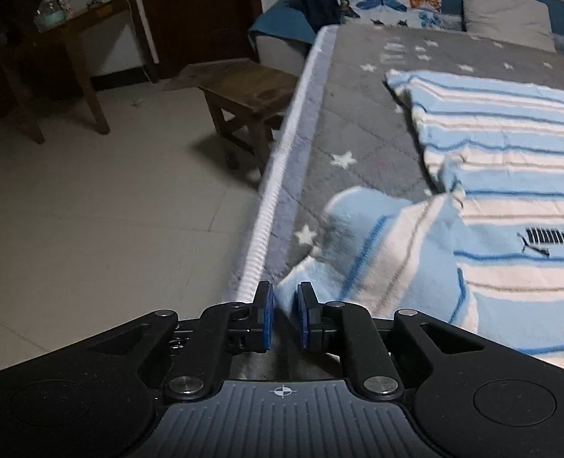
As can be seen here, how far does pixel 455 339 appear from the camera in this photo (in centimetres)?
8.0

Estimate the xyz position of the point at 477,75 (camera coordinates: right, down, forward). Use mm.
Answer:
(288, -223, 388)

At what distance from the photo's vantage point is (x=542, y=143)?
25.4 cm

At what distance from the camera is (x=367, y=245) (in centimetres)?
17.3

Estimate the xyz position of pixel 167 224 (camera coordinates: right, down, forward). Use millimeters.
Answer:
(-447, -16, 1251)

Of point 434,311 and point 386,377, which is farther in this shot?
point 434,311

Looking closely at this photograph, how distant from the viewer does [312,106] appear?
35.1cm

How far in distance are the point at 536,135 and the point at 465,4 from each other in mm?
1781

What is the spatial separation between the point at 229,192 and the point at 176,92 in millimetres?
1209

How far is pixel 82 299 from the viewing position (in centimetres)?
105.5

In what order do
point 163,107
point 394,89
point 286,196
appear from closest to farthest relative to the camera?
point 286,196 → point 394,89 → point 163,107

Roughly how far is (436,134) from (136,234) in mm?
1211

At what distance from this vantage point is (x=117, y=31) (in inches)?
79.47

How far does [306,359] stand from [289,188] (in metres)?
0.138

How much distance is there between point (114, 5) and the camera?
1.605m

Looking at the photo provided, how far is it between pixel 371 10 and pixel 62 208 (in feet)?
6.162

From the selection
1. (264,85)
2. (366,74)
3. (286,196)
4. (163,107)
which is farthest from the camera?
(163,107)

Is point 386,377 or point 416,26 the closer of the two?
point 386,377

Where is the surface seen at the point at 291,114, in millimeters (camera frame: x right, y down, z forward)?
(10, -122, 342)

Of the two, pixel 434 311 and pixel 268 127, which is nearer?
pixel 434 311

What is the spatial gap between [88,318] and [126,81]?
2.147m

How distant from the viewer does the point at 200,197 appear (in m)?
1.332

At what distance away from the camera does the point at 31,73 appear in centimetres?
264.1
